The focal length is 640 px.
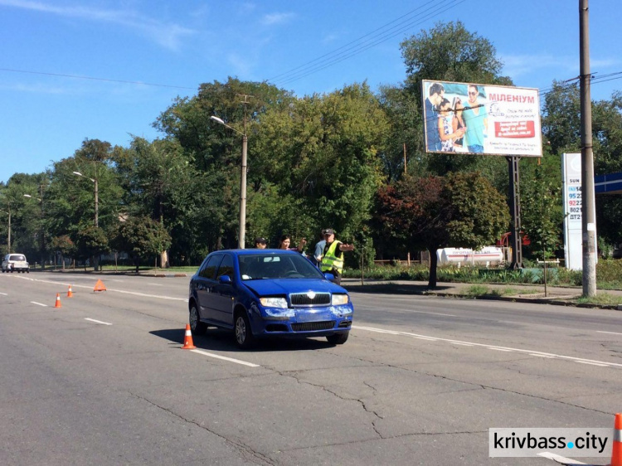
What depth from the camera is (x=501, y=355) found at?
10.0 m

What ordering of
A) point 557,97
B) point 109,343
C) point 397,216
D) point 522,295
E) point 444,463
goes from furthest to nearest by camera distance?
point 557,97
point 397,216
point 522,295
point 109,343
point 444,463

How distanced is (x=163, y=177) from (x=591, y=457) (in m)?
57.3

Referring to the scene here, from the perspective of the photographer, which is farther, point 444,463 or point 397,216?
point 397,216

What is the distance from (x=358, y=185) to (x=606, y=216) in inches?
1014

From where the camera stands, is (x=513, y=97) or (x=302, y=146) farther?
(x=302, y=146)

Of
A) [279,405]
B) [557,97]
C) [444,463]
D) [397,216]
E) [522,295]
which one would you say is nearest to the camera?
[444,463]

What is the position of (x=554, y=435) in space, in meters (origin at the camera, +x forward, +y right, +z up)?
(5.68, 2.17, -1.81)

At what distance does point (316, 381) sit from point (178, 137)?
64.6m

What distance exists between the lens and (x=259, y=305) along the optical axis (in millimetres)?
9844

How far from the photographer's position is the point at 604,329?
13.9 meters

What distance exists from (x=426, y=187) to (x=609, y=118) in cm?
4233

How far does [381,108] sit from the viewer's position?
193ft

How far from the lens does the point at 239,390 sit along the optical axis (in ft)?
25.0

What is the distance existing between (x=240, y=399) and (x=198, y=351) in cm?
355

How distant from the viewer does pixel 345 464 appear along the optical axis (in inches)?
198

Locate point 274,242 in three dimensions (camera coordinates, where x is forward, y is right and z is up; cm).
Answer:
(5809, -336, -87)

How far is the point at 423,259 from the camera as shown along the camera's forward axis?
188 feet

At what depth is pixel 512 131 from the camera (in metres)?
30.6

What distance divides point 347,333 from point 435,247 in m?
17.2

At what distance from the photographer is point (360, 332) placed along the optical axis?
42.0ft

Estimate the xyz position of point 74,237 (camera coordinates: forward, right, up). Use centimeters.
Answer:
(6688, -2485, -48)

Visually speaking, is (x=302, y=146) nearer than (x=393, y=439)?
No
